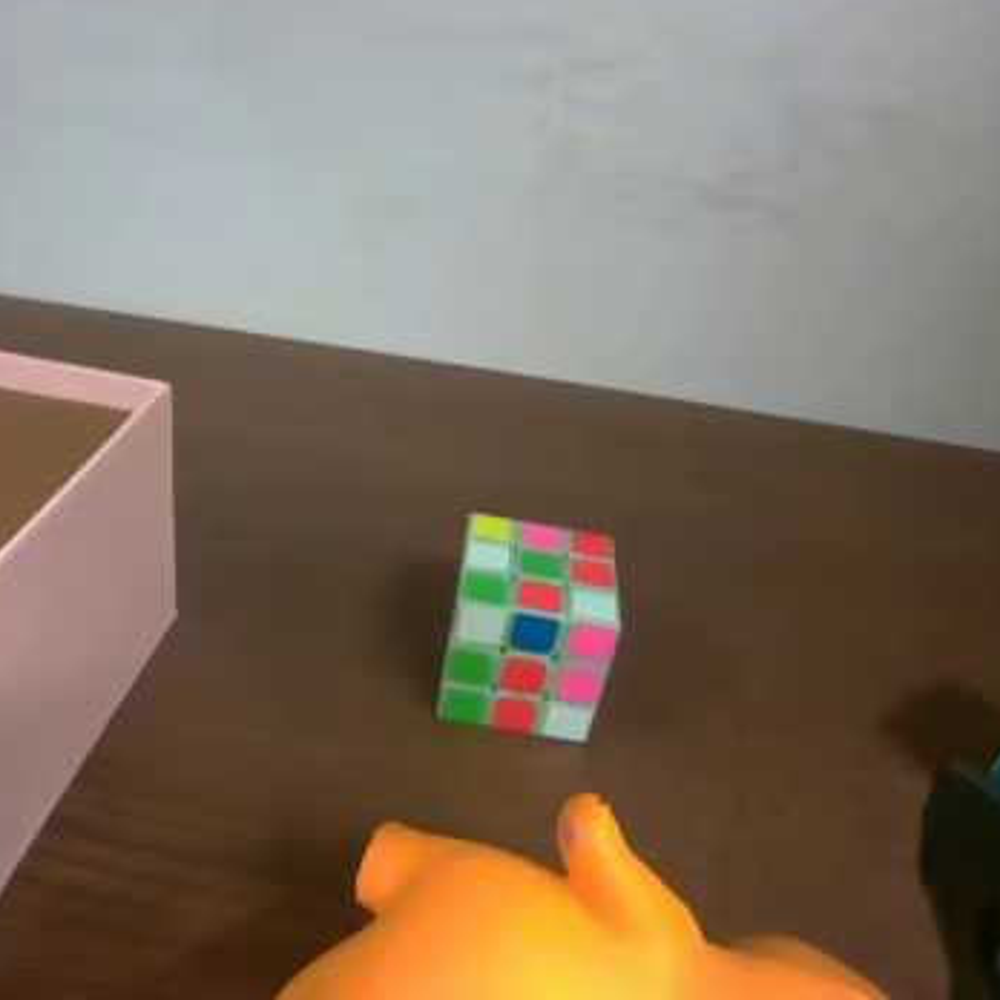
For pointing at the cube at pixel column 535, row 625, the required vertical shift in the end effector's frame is down.
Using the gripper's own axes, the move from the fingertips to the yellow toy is 1.5 centimeters to the right, 10.4 centimeters down and 7.3 centimeters forward.
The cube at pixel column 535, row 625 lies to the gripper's right.
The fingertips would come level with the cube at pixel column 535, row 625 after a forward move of 19.5 centimeters.
